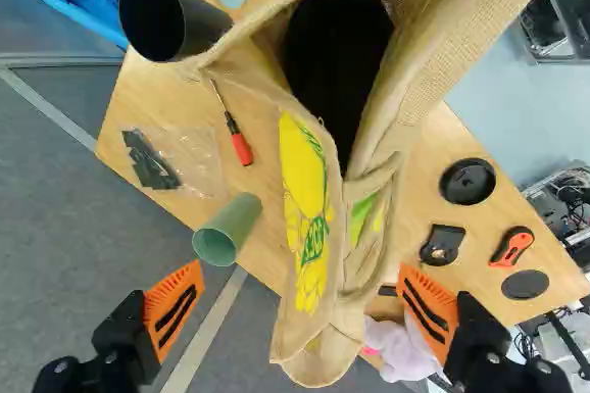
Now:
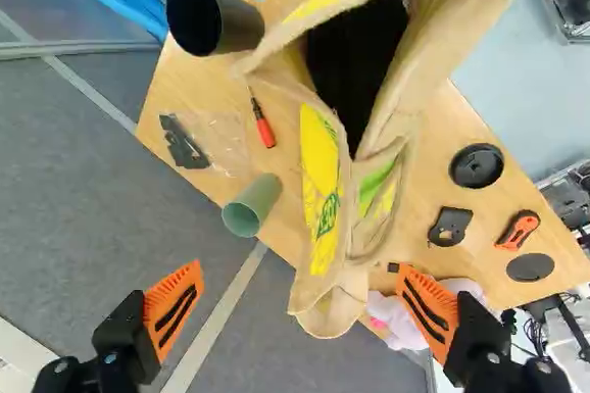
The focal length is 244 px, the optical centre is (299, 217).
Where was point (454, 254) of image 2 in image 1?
[448, 274]
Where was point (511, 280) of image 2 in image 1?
[507, 298]
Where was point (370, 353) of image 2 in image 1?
[363, 383]
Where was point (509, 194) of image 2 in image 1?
[502, 210]
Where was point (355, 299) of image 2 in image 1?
[349, 338]
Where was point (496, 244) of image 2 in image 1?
[490, 262]
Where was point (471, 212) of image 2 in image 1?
[463, 230]
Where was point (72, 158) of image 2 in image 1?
[19, 181]
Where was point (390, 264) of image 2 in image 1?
[382, 288]
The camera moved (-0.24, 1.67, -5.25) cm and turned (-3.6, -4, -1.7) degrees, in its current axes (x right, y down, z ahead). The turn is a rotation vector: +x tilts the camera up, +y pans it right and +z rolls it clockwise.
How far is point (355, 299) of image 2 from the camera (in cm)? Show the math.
Match in image 1: (349, 338)
Lens distortion: small
With the camera's turn undone = (349, 338) rotated by (3.6, 4, 1.7) degrees = (362, 323)
Parallax in y = 323 − 299 = 24 px
Pixels from centre = 323 − 217 = 106 px
Depth = (focal length × move down − pixels from centre × move ahead) ÷ parallax = (244 × 1.67 − 106 × (-5.25)) ÷ 24 = (407.48 − (-556.5)) ÷ 24 = 963.98 ÷ 24 = 40.2 cm
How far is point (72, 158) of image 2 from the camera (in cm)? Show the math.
Match in image 1: (19, 181)
Lens distortion: too large to triangulate
Depth by eye ≈ 58.4 cm
